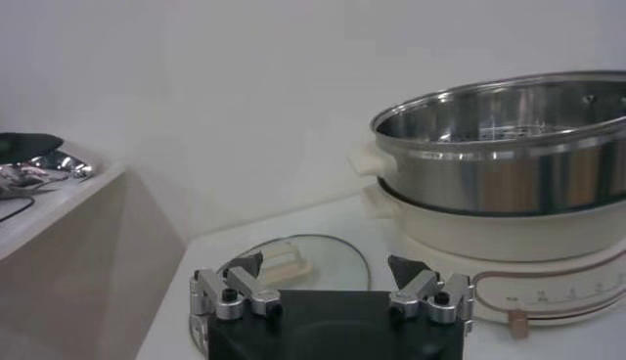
<question>Check whether the spot at (458, 196) lies at a greater depth than the spot at (198, 168). (yes/no)</question>
<answer>no</answer>
<question>I need to know: is the steamer at (504, 148) over 50cm from the camera? (yes/no)</question>
<answer>no</answer>
<question>Tell me if the spot at (289, 180) is nearer to the camera than 200cm. (yes/no)</question>
<answer>yes</answer>
<question>Let me know the depth of the spot at (387, 270). A rough figure will do.</question>
<answer>49cm</answer>
<question>At what distance from the camera does the spot at (377, 206) appear? A rough figure will do.</question>
<answer>41cm</answer>
